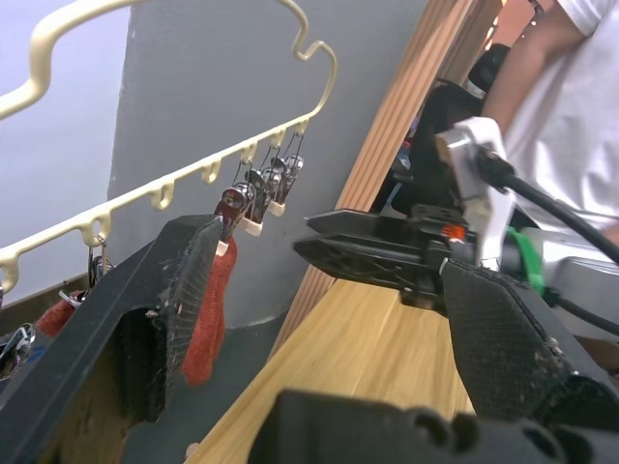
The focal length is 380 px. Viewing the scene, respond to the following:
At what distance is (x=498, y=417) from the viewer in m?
0.07

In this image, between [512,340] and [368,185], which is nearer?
[512,340]

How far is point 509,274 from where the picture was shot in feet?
0.73

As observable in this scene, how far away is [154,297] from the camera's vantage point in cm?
6.5

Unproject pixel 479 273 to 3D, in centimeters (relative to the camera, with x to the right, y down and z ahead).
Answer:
(4.3, 1.0, 9.5)

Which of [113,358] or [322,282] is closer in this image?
[113,358]

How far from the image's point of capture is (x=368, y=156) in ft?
1.74

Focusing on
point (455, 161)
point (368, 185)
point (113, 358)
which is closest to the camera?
point (113, 358)

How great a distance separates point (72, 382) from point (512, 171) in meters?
0.19

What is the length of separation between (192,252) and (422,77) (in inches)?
17.41

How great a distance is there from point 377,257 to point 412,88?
335mm

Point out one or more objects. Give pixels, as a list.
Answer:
- white shirt [571, 106]

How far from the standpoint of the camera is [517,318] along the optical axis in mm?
74

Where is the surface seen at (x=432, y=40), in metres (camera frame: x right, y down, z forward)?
(0.140, -0.212, 0.417)

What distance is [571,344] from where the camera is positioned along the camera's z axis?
64 millimetres

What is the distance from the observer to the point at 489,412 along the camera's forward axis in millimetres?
77

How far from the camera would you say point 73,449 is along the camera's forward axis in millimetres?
59
